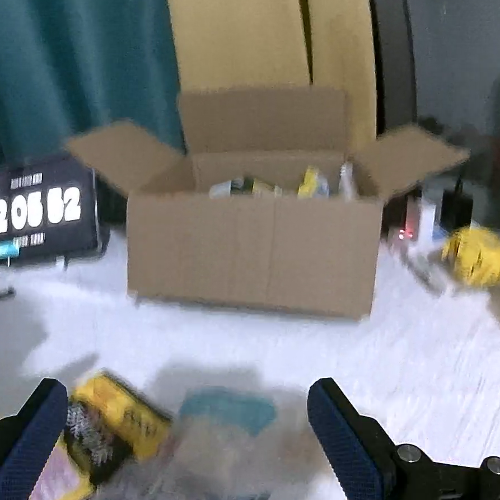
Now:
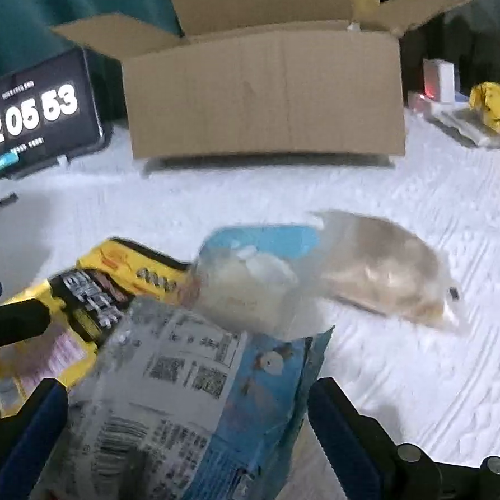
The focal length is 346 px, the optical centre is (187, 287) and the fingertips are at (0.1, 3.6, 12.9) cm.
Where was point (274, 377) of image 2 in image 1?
out of view
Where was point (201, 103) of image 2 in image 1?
[194, 253]
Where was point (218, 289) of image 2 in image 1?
[190, 451]
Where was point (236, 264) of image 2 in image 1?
[207, 431]
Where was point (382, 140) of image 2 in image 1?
[350, 304]
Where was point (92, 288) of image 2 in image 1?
[86, 424]
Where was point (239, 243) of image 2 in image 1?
[212, 410]
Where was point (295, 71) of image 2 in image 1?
[282, 237]
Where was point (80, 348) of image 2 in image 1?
[77, 476]
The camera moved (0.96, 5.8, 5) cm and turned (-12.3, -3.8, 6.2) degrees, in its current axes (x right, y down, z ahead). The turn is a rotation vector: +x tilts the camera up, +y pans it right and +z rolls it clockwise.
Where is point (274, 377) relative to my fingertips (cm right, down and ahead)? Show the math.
Same point in image 1: out of view, so can't triangulate
Depth by eye: about 11.4 cm
Right of the camera: about 3.0 cm
Down from the camera: about 3.1 cm
From the fingertips = (right, down, depth) - fingertips = (3.0, 3.1, 11.4) - (0.1, 3.6, 12.9) = (2.9, -0.5, -1.5) cm
Would closing now pinch that exact spot? maybe
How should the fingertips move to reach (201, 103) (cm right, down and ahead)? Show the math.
Same point in image 1: (194, 253)
Lens distortion: too large to triangulate
Depth by eye: about 28.2 cm
Right of the camera: about 1.3 cm
Down from the camera: about -16.6 cm
From the fingertips = (right, down, depth) - fingertips = (1.3, -16.6, 28.2) - (0.1, 3.6, 12.9) = (1.2, -20.2, 15.3) cm
Would closing now pinch that exact spot? no
